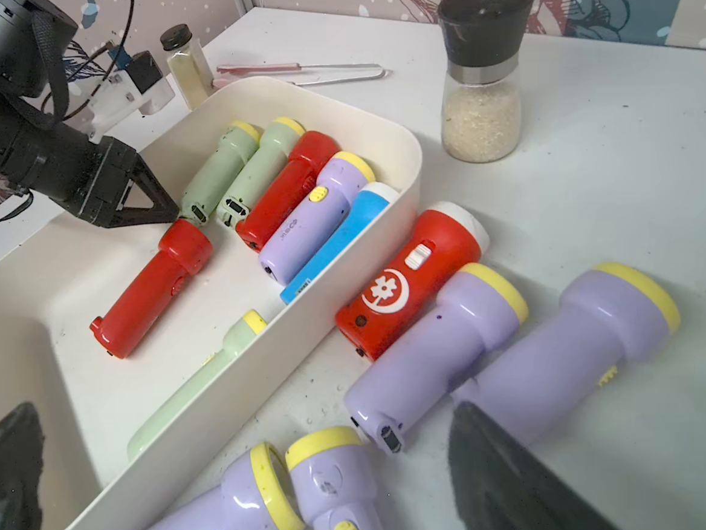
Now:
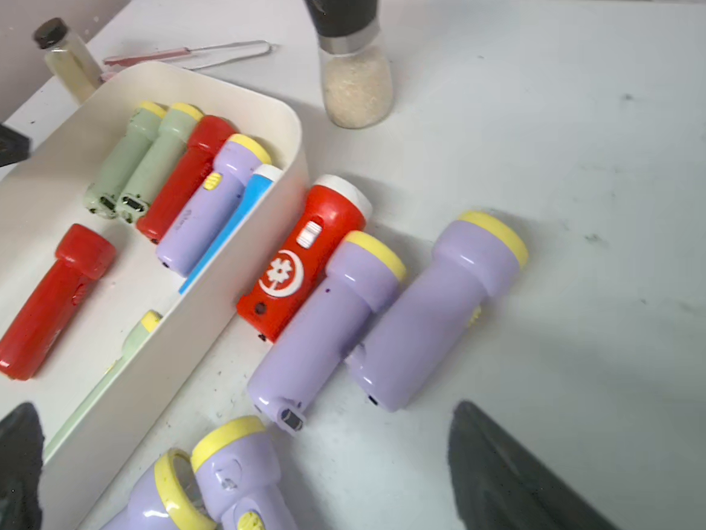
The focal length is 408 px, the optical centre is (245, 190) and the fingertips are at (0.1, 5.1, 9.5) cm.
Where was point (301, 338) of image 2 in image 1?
[407, 361]
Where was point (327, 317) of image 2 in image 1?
[437, 344]
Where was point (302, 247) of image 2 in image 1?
[410, 268]
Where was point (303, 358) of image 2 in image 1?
[408, 381]
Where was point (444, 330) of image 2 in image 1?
[572, 383]
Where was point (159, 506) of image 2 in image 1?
[251, 494]
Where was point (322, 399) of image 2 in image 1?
[424, 427]
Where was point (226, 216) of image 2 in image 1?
[331, 230]
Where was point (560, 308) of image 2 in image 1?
out of view
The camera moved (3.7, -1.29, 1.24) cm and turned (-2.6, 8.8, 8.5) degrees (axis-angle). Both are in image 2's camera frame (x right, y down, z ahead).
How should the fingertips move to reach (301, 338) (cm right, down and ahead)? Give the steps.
Match in image 1: (407, 361)
Lens distortion: small
Corrected for the turn = (407, 361) rotated by (2.6, -8.8, -8.5) degrees = (357, 312)
Disparity in x = 357 − 301 = 56 px
Pixels from centre = 357 − 245 = 112 px
Depth = (focal length × move right − pixels from centre × move ahead) / disparity = (408 × 3.7 − 112 × 1.24) / 56 = (1509.6 − 138.88) / 56 = 1370.72 / 56 = 24.5 cm
Right of the camera ≈ 3.4 cm
Down from the camera ≈ 8.3 cm
From the fingertips = (right, down, depth) − fingertips = (3.4, 8.3, 24.5) − (0.1, 5.1, 9.5) = (3.3, 3.2, 15.0) cm
Between the fingers? no
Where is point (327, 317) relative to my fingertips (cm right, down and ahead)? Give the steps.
Match in image 1: (437, 344)
Lens distortion: small
Corrected for the turn = (437, 344) rotated by (2.6, -8.8, -8.5) degrees = (381, 292)
Disparity in x = 381 − 327 = 54 px
Pixels from centre = 381 − 245 = 136 px
Depth = (focal length × move right − pixels from centre × move ahead) / disparity = (408 × 3.7 − 136 × 1.24) / 54 = (1509.6 − 168.64) / 54 = 1340.96 / 54 = 24.8 cm
Right of the camera ≈ 5.0 cm
Down from the camera ≈ 7.2 cm
From the fingertips = (right, down, depth) − fingertips = (5.0, 7.2, 24.8) − (0.1, 5.1, 9.5) = (4.9, 2.1, 15.3) cm
Between the fingers? no
